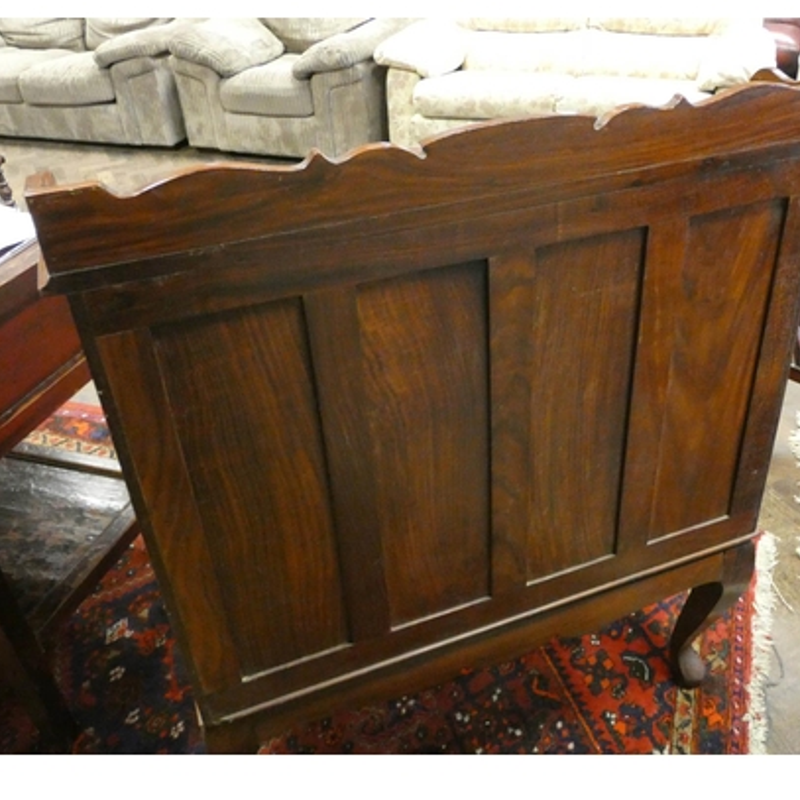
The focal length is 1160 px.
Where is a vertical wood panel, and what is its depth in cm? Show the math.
Position in the image: (268, 504)
Edge pixels: (228, 315), (295, 657)
Size in pixels = √((295 − 228)² + (657 − 315)²) = 349 px
Actual size ≈ 56.4 cm
Distance from the camera = focal length × actual size ÷ size in pixels = 1160 × 56.4 ÷ 349 = 187.5 cm
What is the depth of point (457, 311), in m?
1.867
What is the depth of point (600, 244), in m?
1.887
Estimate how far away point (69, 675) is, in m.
2.776
